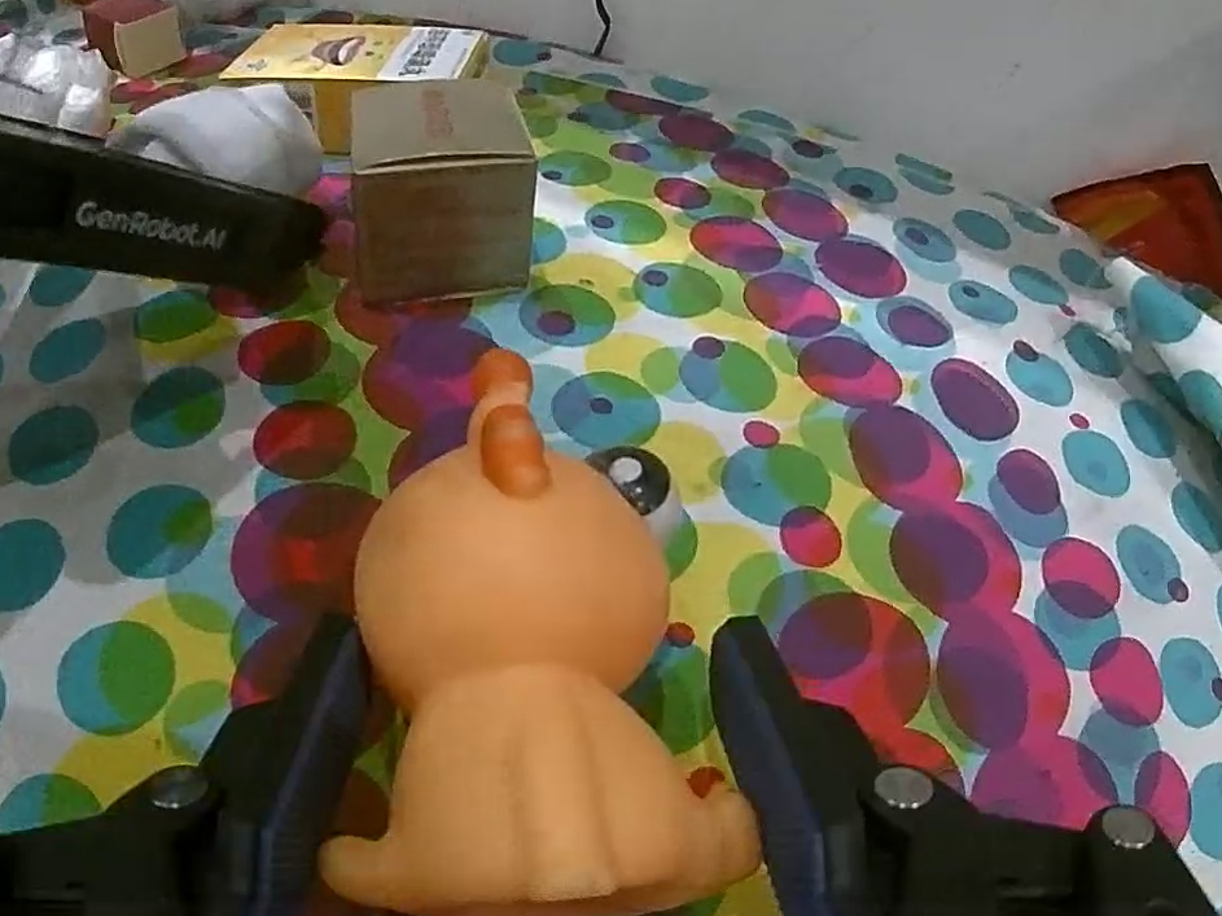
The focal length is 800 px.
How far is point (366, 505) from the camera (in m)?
0.160
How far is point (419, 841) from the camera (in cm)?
7.7
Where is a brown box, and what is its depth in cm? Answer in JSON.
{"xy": [438, 158], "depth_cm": 17.5}
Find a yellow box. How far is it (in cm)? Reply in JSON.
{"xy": [324, 65], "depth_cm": 24.1}
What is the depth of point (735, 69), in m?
0.301
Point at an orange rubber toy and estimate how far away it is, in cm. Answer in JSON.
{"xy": [511, 579], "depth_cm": 9.1}
